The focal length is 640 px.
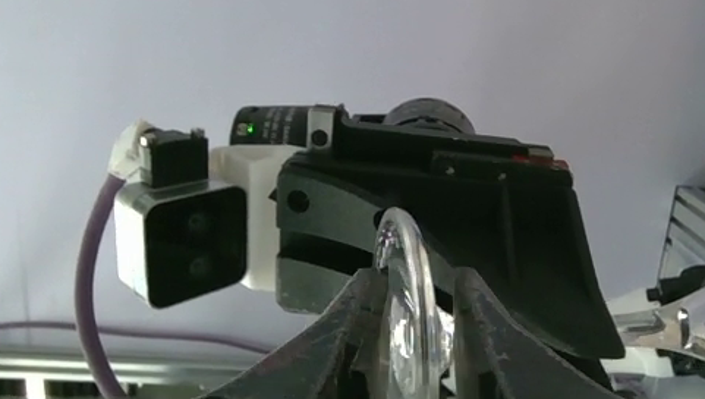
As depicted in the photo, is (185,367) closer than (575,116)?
No

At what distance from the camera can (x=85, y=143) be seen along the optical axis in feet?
2.653

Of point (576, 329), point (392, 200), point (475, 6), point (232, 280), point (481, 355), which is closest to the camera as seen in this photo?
point (481, 355)

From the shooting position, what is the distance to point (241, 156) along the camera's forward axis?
0.248 metres

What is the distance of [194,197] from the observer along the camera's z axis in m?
0.232

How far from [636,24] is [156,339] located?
2.419ft

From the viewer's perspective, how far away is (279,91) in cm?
77.5

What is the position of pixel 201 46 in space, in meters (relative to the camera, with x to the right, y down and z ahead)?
(-0.173, -0.179, 0.764)

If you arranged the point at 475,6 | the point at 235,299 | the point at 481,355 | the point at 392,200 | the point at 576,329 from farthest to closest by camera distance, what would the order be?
the point at 235,299 → the point at 475,6 → the point at 392,200 → the point at 576,329 → the point at 481,355

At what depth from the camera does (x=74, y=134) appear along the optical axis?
2.644 feet

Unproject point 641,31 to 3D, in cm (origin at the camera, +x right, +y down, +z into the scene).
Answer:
(34.9, -20.4, 72.4)

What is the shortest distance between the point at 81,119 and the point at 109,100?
1.67 inches

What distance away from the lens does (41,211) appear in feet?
2.756

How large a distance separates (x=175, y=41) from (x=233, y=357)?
413 millimetres

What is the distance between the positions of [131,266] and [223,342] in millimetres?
666

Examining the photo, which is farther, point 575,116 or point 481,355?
point 575,116

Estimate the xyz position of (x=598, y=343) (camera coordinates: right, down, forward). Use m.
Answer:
(0.063, 0.037, 0.155)

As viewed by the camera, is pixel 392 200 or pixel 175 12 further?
pixel 175 12

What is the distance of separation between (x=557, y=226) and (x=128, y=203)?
0.148 m

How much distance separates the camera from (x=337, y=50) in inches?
29.71

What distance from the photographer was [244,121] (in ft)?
1.047

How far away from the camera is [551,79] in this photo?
750mm

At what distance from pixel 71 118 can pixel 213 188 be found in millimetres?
638
